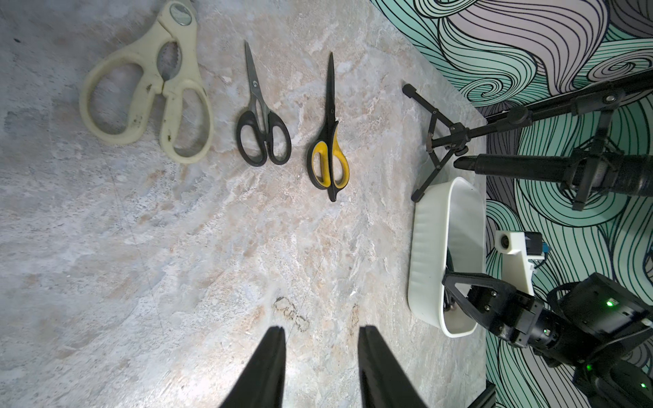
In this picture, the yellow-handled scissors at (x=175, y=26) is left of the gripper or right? left
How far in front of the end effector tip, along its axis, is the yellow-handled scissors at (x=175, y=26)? 16.5 centimeters
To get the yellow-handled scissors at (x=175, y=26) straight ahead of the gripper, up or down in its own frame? up
